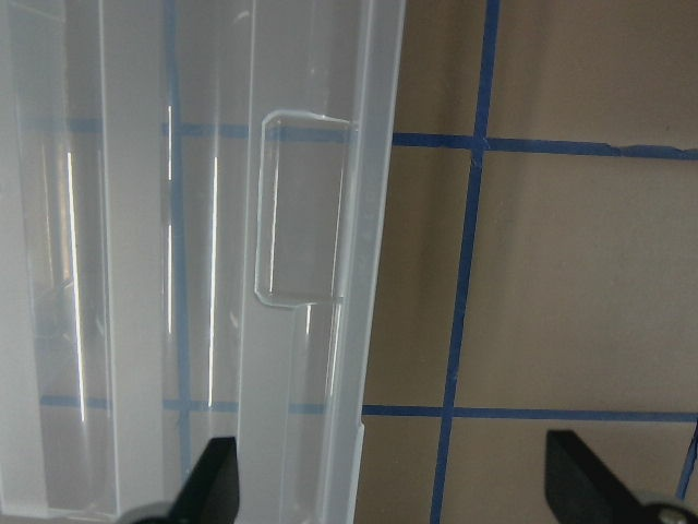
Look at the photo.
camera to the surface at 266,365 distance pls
About 442 millimetres.

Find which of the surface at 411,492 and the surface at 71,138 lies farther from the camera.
The surface at 411,492 is more distant.

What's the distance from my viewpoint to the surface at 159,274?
Estimated at 416 millimetres.

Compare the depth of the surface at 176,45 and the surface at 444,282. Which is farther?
Farther: the surface at 444,282

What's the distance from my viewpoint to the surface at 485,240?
The depth is 419 millimetres.

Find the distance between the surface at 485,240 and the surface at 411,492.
Roughly 253 millimetres in a straight line.

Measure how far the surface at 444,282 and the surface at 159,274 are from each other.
roughly 237 millimetres

